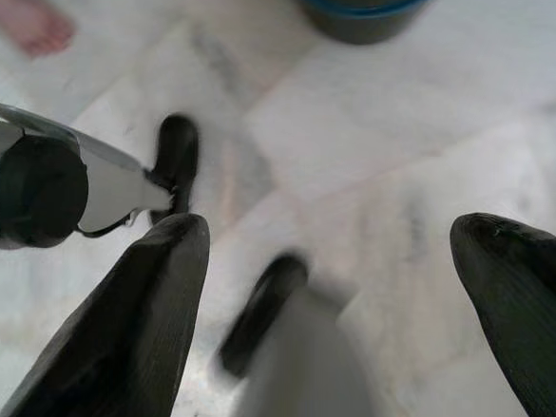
Query: What's the z-distance of the spot at (490, 173) from the camera?
Result: About 59.4 centimeters.
Query: For this image, determine the depth of the spot at (286, 232).
Result: About 62.4 centimeters.
Query: If I'm looking through this camera, how far away is the spot at (419, 196)?
Result: About 60.3 centimeters.
Query: Say the depth of the spot at (249, 175).
Result: About 62.9 centimeters.
Query: Give me the range from the camera to the spot at (277, 152).
Result: About 62.4 centimeters.
Query: i need the depth for the spot at (150, 212)
Result: About 62.2 centimeters.
Query: Checking: how far is the spot at (419, 196) from the spot at (150, 212)?
Result: About 42.9 centimeters.
